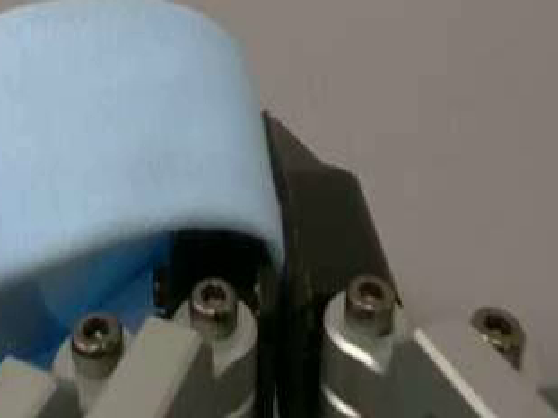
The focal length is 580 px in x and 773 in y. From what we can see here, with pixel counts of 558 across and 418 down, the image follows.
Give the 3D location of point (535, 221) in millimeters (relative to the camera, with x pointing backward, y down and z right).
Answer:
(-750, 10, 305)

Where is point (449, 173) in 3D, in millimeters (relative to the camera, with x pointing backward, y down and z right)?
(-741, -34, 203)

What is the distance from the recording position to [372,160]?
29.44 inches

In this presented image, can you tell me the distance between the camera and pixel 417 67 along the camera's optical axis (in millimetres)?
687

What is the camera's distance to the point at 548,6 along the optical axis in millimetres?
637

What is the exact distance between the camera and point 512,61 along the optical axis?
66.8 cm

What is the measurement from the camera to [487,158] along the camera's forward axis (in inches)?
28.52

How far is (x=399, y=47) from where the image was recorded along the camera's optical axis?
2.229 ft

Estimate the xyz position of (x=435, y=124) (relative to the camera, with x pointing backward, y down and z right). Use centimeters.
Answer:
(-71.5, -7.6, 18.0)

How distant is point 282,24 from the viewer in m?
0.688

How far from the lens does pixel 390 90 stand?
70.4cm

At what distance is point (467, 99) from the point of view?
695 mm
